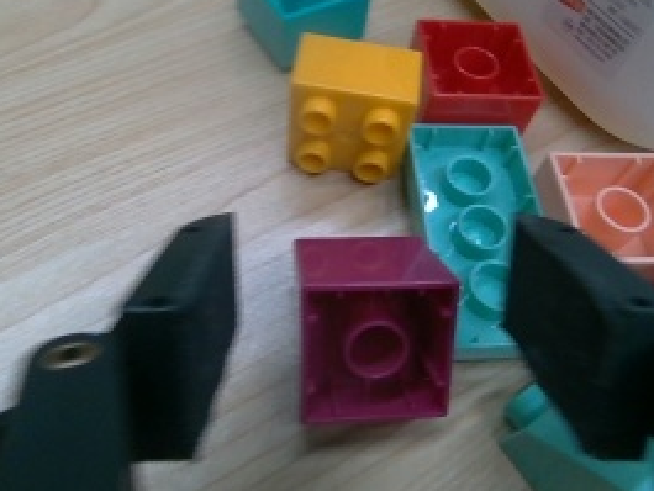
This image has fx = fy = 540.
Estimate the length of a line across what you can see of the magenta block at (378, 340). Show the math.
Actual size ≈ 3.8 cm
Endpoints: (375, 238), (382, 418)
Size in the image = √((382 - 375)² + (418 - 238)²) = 180 px
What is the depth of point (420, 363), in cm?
11.6
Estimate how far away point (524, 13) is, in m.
0.166
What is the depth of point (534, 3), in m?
0.161
